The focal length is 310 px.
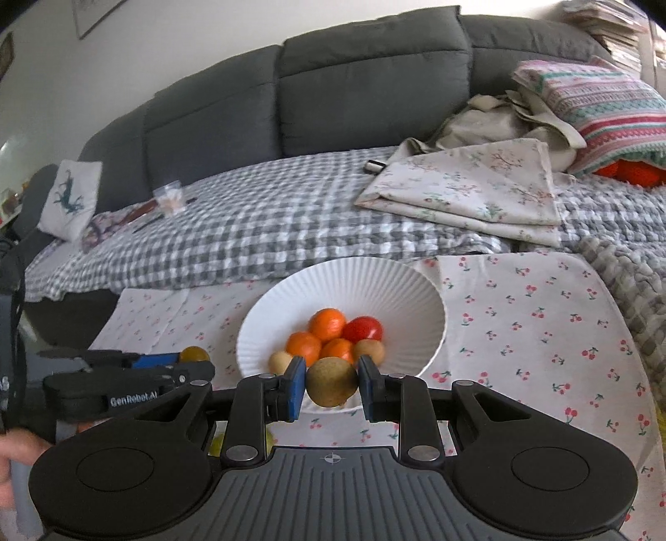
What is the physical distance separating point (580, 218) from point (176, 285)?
0.670m

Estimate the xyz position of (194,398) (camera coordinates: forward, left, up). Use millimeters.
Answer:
(78, 39, -32)

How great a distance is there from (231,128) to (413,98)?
57.2 cm

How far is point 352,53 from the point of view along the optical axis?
71.0cm

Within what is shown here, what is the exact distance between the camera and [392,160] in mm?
644

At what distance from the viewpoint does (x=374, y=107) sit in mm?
737

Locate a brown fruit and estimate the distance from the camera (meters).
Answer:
[333,381], 0.121 meters

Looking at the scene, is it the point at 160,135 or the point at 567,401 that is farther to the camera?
the point at 160,135

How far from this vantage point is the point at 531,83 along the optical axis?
447mm

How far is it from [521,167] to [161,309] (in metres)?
0.655

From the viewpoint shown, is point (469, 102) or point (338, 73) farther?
point (338, 73)

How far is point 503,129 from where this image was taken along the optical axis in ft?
1.585

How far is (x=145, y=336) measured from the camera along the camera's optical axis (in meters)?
0.430

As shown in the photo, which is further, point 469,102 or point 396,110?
point 396,110

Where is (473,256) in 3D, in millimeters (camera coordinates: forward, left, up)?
(358, -174, 39)

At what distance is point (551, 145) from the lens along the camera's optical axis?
0.392 meters

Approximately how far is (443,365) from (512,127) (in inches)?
19.92

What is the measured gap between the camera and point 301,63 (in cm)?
78.0
